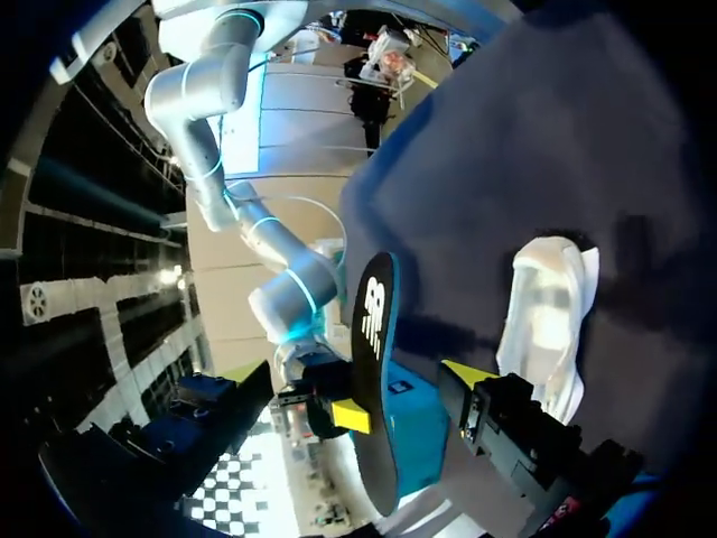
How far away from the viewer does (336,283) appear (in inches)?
17.96

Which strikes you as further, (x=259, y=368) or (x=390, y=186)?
(x=390, y=186)

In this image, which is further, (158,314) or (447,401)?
(158,314)

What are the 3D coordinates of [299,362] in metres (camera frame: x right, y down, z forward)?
(-0.081, 0.124, 0.314)

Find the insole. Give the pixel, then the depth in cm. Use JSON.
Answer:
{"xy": [375, 371], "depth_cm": 16.0}

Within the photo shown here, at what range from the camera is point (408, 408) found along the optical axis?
398 millimetres

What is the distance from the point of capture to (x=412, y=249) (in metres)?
0.545

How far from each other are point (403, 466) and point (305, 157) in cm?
235.3

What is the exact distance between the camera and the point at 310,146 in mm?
2081

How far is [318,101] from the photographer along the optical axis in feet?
6.695

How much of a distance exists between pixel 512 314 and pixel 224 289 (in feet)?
7.527

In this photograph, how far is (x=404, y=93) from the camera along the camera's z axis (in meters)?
1.635

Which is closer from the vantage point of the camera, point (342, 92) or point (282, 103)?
point (282, 103)

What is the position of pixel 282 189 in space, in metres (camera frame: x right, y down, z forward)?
(-0.675, -0.777, 2.004)

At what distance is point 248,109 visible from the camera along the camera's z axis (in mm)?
1319

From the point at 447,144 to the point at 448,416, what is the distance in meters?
0.561

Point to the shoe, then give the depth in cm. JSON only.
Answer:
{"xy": [549, 319], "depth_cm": 17.4}

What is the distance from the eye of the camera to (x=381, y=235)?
2.278ft

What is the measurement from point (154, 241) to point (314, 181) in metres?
5.970
